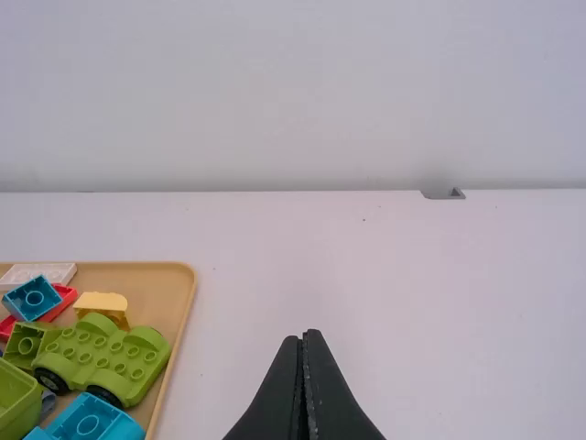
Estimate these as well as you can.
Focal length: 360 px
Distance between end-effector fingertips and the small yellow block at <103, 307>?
0.277 m
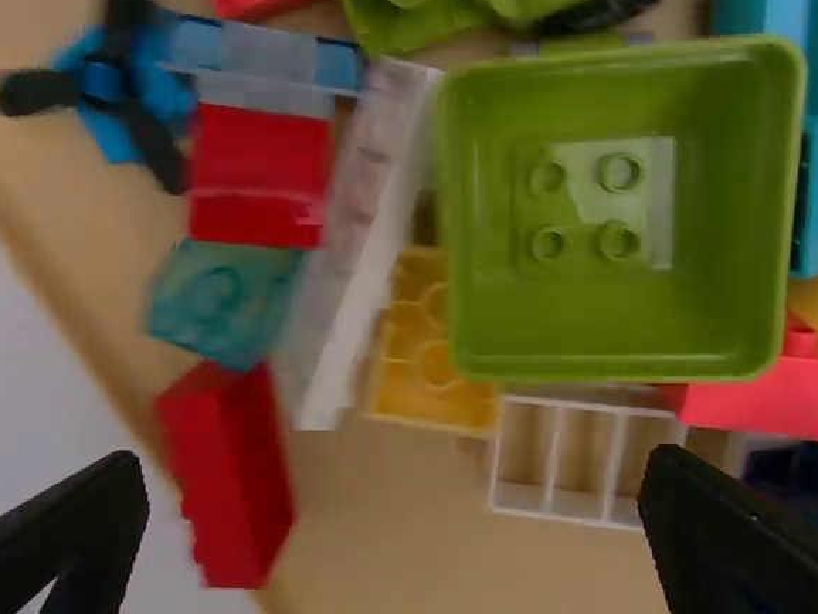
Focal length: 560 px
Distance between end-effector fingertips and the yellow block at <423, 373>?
0.048 m
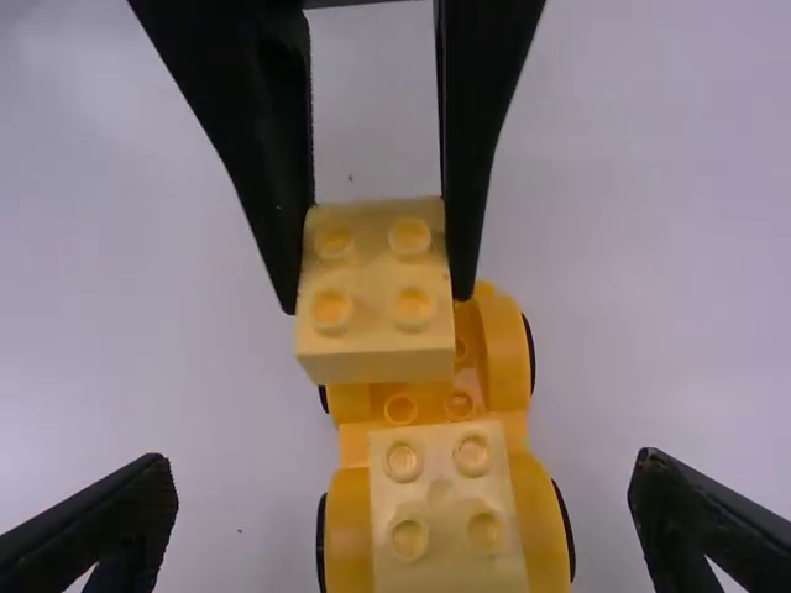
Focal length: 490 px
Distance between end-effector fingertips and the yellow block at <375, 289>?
0.038 m
